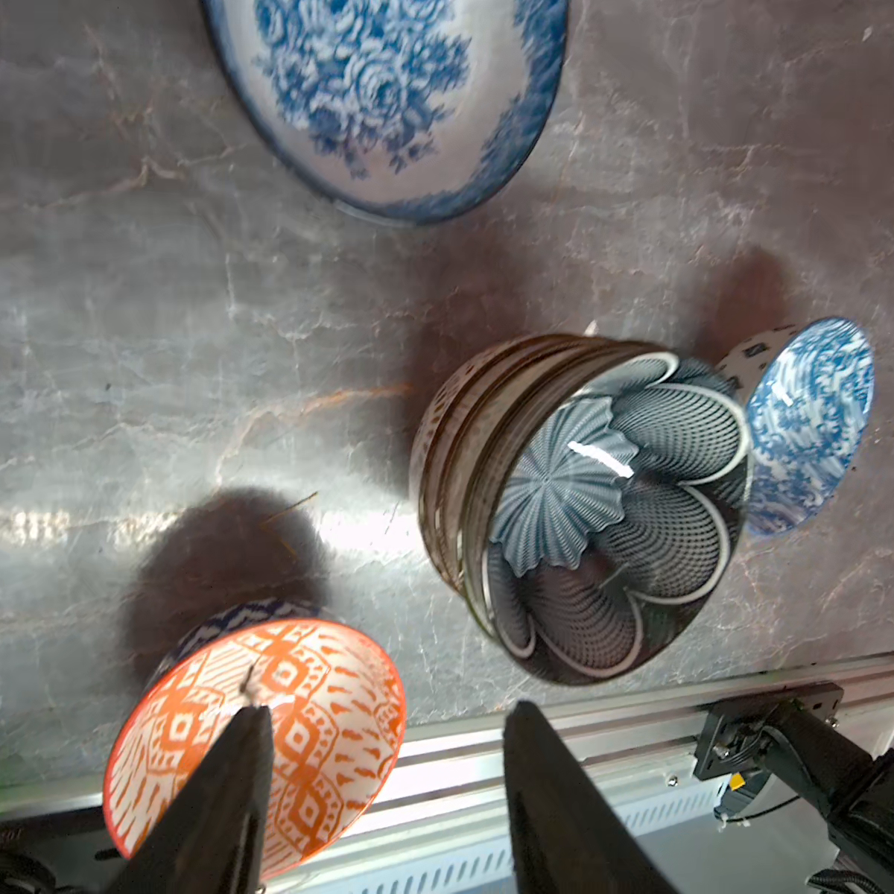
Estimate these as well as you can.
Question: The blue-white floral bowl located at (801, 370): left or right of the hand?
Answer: The answer is right.

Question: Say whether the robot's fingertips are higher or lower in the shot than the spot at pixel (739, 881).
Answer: In the shot, the robot's fingertips appear higher than the spot at pixel (739, 881).

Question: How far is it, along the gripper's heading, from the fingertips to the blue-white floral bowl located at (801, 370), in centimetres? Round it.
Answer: Approximately 23 cm.

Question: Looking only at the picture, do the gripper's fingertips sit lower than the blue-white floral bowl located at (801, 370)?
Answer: Yes.

